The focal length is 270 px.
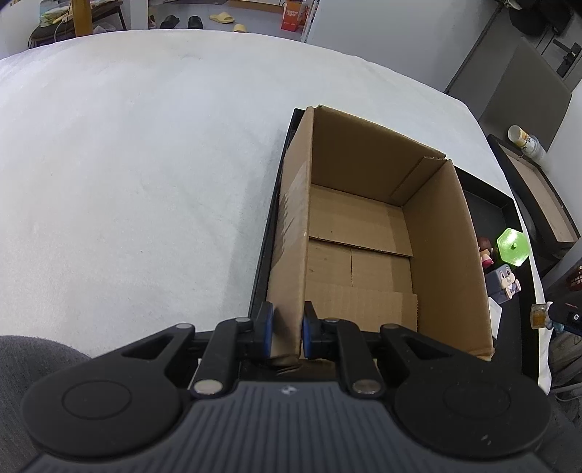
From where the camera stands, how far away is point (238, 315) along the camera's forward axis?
8.75 inches

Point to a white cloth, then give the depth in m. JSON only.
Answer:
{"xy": [138, 175], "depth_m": 0.264}

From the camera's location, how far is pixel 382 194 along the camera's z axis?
0.284 meters

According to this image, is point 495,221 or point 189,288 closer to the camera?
point 189,288

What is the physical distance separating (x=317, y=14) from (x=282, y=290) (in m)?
1.620

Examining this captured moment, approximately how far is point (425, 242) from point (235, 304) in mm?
192

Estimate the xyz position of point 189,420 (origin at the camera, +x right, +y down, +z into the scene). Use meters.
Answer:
(-0.021, 0.038, 0.046)

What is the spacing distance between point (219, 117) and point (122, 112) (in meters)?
0.152

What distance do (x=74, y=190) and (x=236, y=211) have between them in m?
0.200

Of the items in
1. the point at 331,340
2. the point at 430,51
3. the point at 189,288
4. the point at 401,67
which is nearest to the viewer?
the point at 331,340

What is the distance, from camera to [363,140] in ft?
0.748

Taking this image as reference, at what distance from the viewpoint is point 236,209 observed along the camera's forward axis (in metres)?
0.268

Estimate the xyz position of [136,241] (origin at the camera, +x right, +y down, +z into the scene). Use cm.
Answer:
(-14.3, -0.2, 23.1)

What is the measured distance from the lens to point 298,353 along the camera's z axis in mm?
117

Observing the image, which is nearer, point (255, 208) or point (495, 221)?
point (255, 208)

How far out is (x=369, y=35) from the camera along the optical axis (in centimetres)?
115.9

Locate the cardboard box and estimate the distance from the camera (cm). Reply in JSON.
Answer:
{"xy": [367, 233], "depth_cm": 26.7}

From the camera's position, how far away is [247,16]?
165.4 cm

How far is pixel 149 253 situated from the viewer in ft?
0.751
